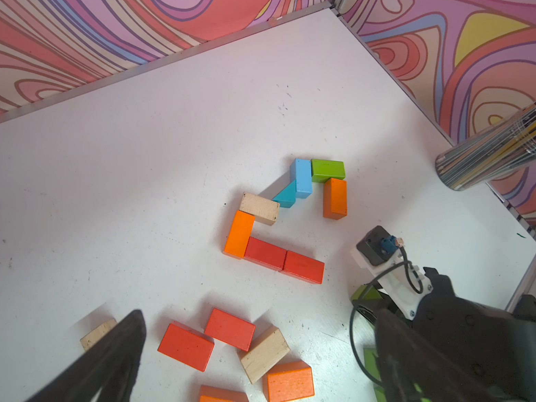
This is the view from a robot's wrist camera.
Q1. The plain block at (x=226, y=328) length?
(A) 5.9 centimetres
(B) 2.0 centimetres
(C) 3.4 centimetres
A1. (A) 5.9 centimetres

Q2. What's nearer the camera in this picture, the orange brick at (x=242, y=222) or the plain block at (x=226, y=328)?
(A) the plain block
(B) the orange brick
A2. (A) the plain block

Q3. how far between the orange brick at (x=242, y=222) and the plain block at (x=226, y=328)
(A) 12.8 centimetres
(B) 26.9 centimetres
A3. (A) 12.8 centimetres

